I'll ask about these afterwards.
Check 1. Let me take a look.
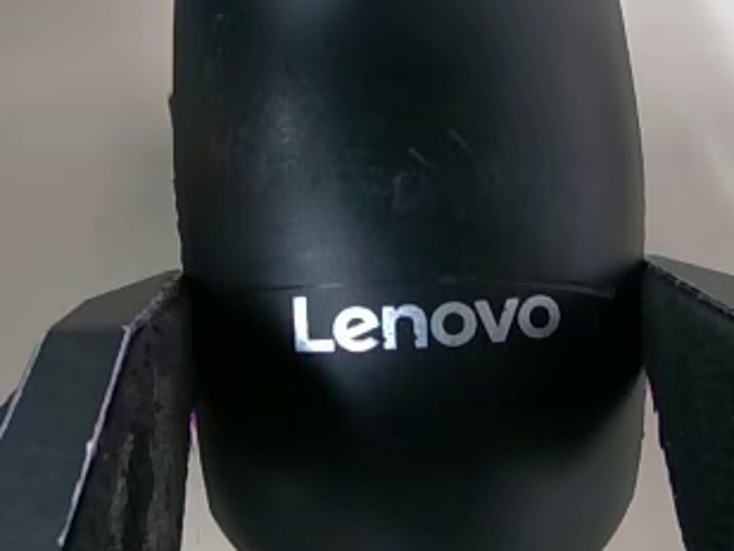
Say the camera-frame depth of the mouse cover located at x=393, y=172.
That's 3.6in.
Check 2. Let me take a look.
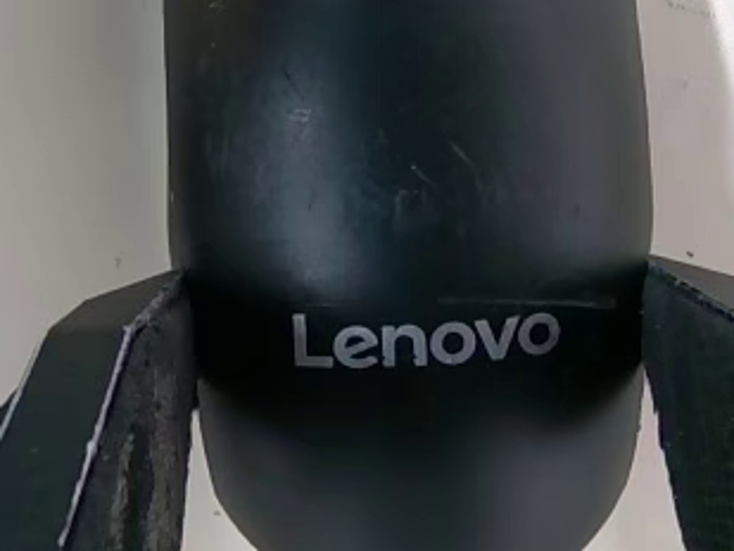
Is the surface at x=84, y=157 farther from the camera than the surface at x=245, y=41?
yes
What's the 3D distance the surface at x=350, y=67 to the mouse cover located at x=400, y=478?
It's about 1.6in.
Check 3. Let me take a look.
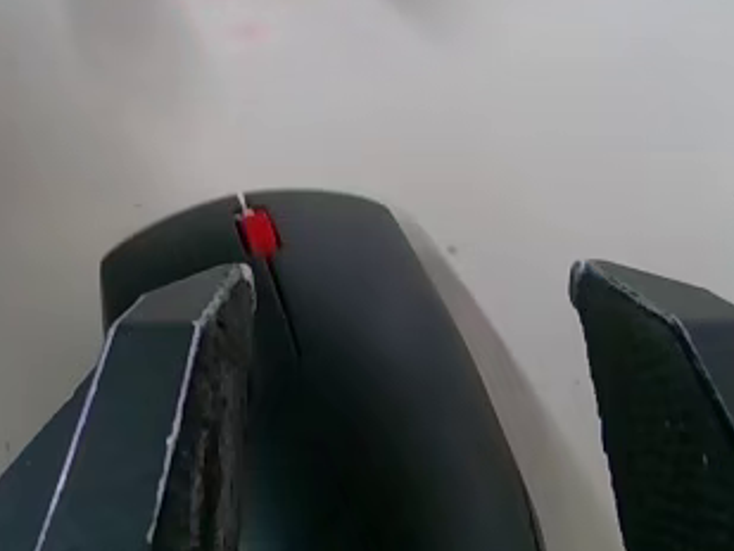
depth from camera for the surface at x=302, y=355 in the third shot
It's roughly 6.0in from the lens.
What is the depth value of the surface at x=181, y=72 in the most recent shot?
I'd say 9.4in.
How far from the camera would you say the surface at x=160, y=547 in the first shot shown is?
Approximately 3.0in.
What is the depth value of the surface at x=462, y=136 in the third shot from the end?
Around 3.7in.
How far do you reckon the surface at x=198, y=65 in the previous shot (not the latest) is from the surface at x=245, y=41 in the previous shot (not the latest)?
I'd say 0.3in.
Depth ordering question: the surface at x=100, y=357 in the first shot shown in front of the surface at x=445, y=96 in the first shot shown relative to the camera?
yes
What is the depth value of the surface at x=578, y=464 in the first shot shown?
I'd estimate 3.8in.
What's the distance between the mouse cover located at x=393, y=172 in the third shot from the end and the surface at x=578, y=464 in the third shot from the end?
Around 1.4in, point to point.
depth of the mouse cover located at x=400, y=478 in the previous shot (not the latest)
Around 3.6in.
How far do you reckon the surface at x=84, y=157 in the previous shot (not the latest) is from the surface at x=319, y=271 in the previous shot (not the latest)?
About 2.4in, straight-line.
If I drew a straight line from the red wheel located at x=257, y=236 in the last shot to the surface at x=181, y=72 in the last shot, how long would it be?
Roughly 3.7in.
